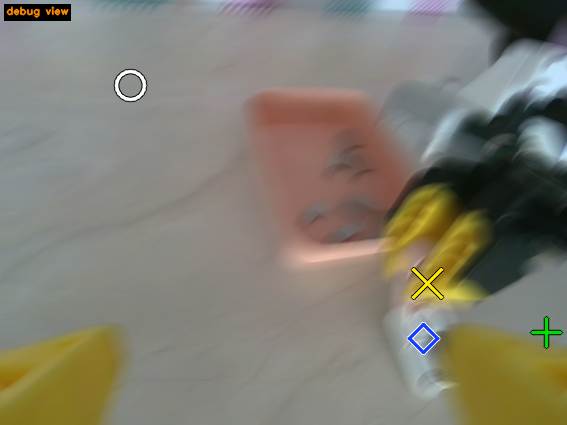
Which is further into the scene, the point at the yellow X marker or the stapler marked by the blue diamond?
The stapler marked by the blue diamond
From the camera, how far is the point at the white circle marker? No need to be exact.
About 37 cm
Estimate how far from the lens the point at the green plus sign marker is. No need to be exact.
About 30 cm
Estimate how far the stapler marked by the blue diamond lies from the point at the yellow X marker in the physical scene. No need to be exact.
About 6 cm
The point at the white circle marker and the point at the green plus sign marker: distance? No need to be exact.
About 47 cm
